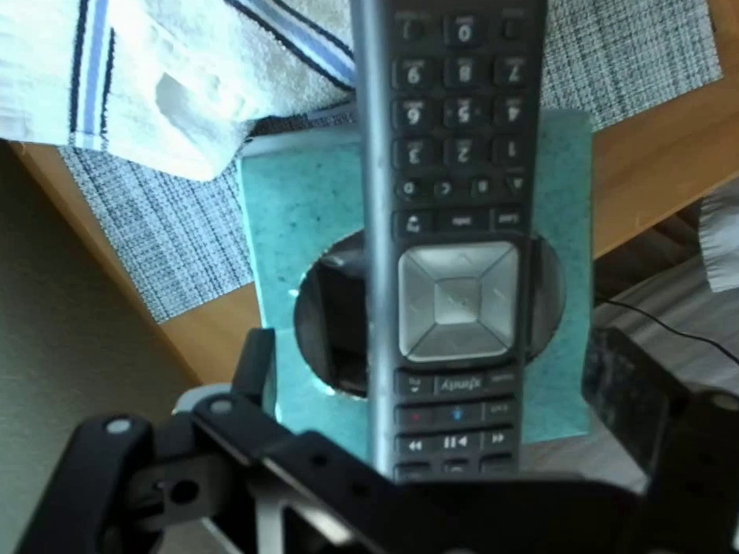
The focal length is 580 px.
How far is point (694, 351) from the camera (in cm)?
55.1
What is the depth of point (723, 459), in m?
0.091
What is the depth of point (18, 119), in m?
0.264
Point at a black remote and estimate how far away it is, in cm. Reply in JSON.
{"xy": [448, 40], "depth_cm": 13.2}
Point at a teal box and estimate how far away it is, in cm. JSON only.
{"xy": [301, 179], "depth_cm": 16.9}
